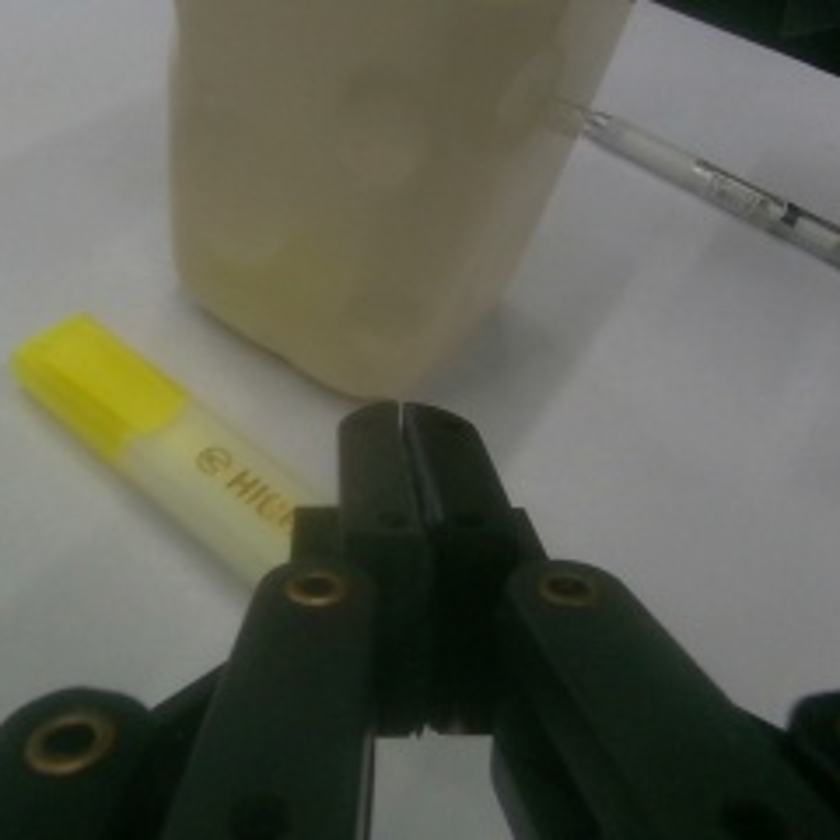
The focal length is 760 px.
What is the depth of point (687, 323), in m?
0.245
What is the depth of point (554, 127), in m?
0.162
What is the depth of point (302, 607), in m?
0.067
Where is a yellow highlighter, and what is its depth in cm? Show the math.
Position in the image: (173, 446)
Endpoints: (129, 481), (195, 399)
Apparent size = √((195 − 129)² + (481 − 399)²) = 105 px
True size ≈ 2.4 cm
Distance from the camera = focal length × true size ÷ apparent size = 760 × 2.4 ÷ 105 = 17.4 cm
